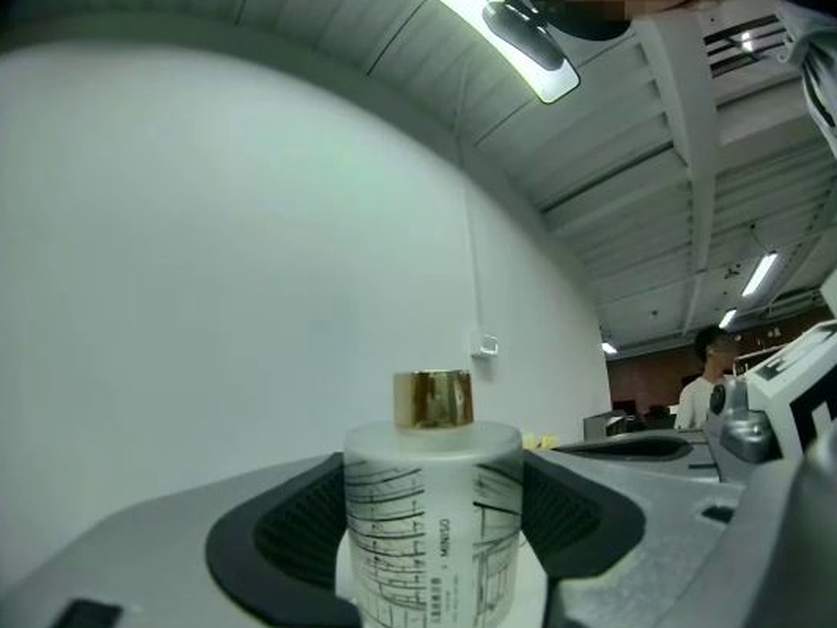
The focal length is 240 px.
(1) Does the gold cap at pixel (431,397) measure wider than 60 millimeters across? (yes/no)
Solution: No.
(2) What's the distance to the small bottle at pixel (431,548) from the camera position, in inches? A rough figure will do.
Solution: 2
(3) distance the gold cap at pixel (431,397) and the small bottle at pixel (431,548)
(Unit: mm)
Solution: 48
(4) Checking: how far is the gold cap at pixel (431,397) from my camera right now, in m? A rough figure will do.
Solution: 0.08
